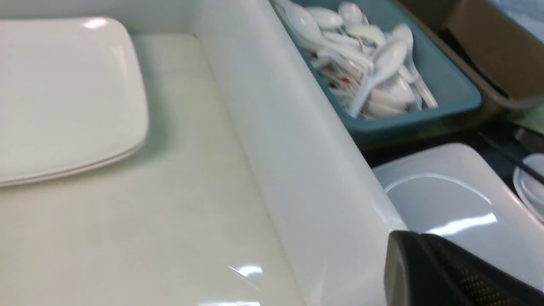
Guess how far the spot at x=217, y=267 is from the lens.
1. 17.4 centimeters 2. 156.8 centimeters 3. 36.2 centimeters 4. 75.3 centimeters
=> 3
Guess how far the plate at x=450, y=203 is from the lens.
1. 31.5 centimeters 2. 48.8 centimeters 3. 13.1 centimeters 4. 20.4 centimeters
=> 2
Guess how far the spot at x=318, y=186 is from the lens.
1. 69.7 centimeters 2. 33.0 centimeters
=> 2
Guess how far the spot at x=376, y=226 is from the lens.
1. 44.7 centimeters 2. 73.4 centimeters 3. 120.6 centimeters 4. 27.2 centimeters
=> 4
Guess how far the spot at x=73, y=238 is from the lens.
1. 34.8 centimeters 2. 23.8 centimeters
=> 1
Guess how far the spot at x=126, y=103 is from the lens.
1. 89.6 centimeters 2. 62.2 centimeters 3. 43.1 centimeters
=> 3
